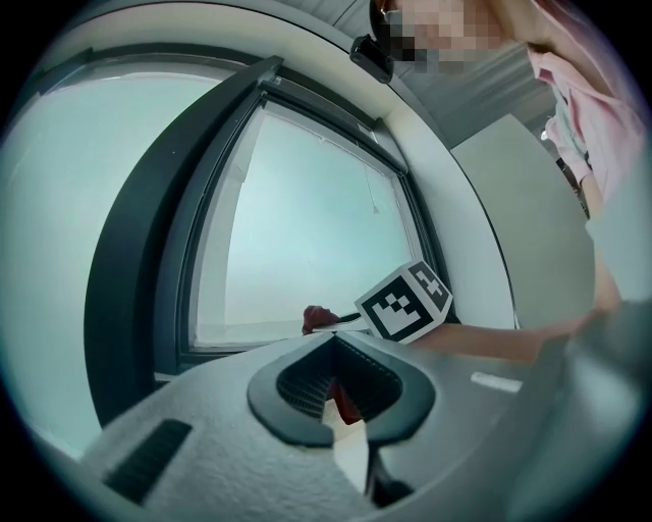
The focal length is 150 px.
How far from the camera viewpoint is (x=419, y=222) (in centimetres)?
69.2

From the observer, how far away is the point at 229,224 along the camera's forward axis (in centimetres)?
28.0

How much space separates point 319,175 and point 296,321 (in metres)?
0.464

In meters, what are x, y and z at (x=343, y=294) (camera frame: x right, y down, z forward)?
(0.040, 0.090, 0.384)

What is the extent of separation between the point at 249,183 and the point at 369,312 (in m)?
0.389

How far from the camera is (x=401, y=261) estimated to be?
2.001 feet

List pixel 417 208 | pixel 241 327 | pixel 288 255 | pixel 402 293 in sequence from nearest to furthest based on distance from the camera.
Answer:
pixel 402 293
pixel 241 327
pixel 288 255
pixel 417 208

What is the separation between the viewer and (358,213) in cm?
54.3

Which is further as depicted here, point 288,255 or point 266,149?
point 266,149

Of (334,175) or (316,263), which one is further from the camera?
(334,175)

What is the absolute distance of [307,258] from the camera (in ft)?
1.182

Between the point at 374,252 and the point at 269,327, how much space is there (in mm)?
401

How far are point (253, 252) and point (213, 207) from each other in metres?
0.121

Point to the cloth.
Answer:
(317, 318)

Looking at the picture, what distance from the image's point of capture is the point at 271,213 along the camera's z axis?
34.6 cm

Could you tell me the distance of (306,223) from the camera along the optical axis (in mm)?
393

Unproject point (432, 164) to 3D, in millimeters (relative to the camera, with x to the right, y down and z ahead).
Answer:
(619, -561, 725)

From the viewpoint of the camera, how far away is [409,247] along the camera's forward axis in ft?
2.278
